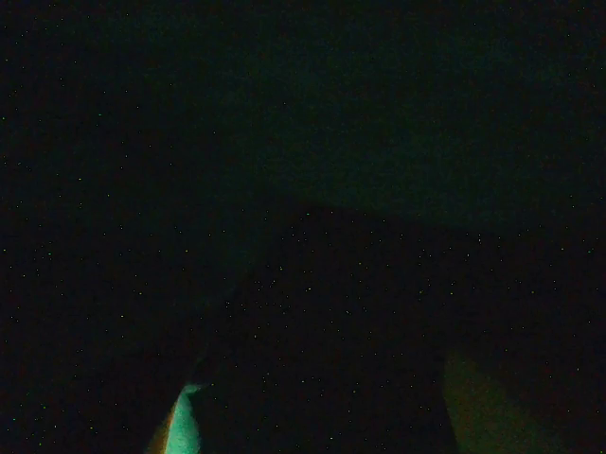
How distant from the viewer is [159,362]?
0.09 meters

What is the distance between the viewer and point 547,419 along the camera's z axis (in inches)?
2.49

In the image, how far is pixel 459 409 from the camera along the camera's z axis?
8.5 cm

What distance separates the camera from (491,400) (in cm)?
7.0

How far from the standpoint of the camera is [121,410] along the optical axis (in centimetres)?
6.9

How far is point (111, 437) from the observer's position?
0.213 feet

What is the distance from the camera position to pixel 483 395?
0.240ft
